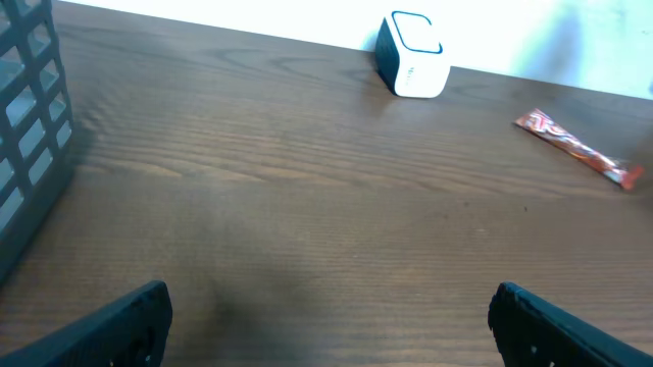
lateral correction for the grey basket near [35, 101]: left
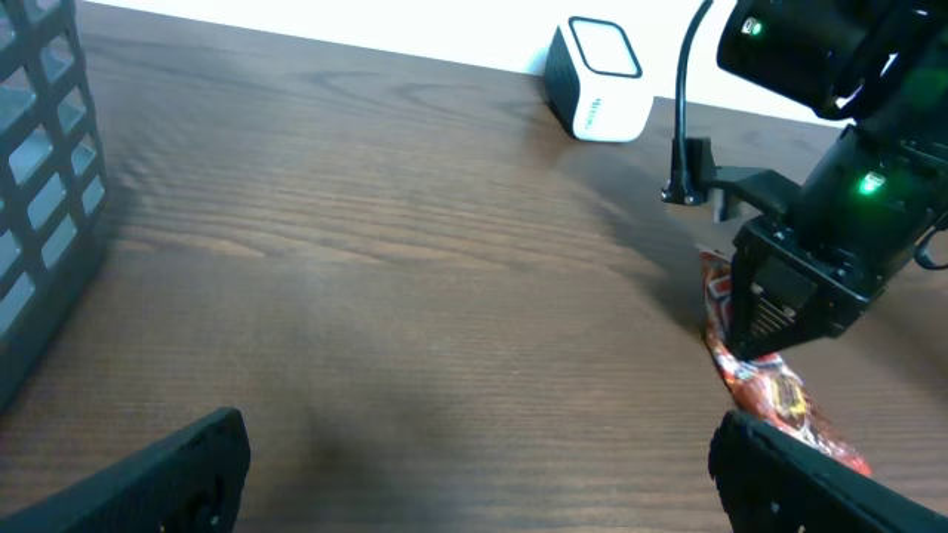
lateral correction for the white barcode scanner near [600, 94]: right
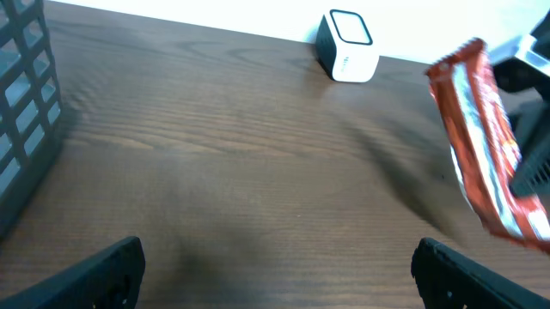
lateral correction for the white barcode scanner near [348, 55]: right
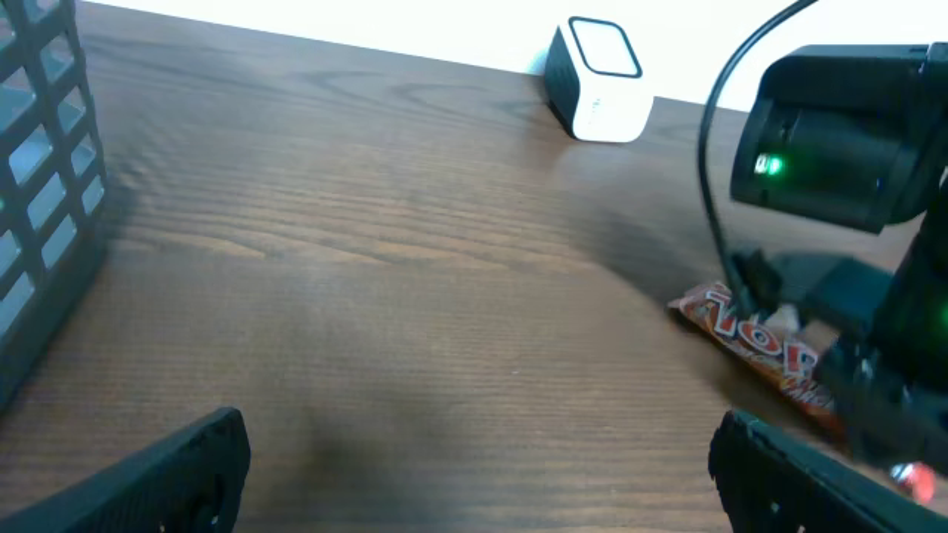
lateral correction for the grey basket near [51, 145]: left
